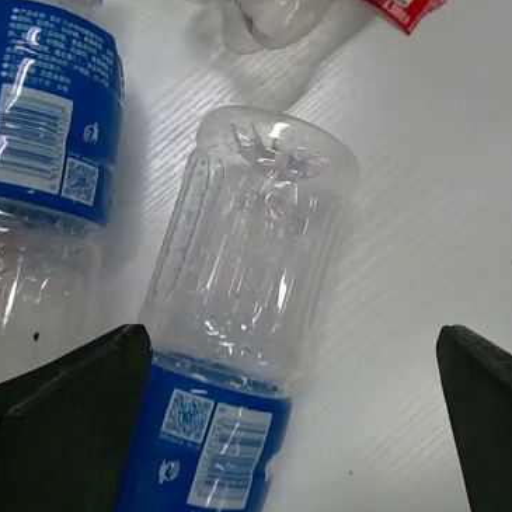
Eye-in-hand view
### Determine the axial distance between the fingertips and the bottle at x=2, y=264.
That'd be 35 mm.

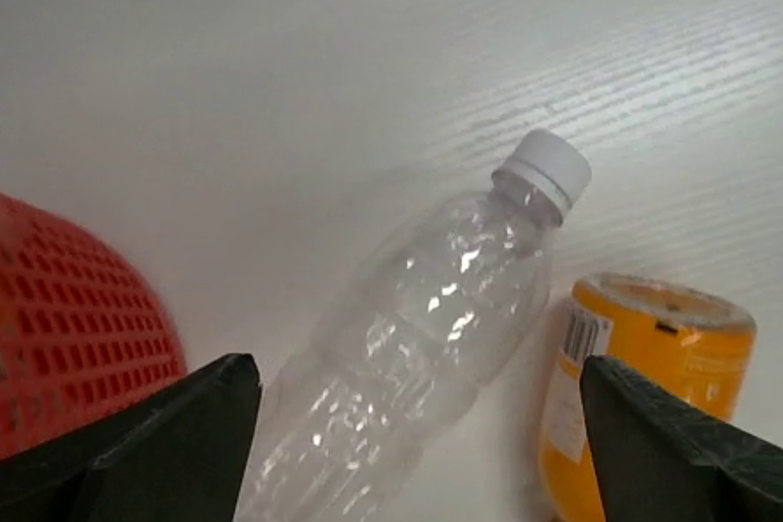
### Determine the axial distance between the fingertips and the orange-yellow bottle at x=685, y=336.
That'd be 43 mm.

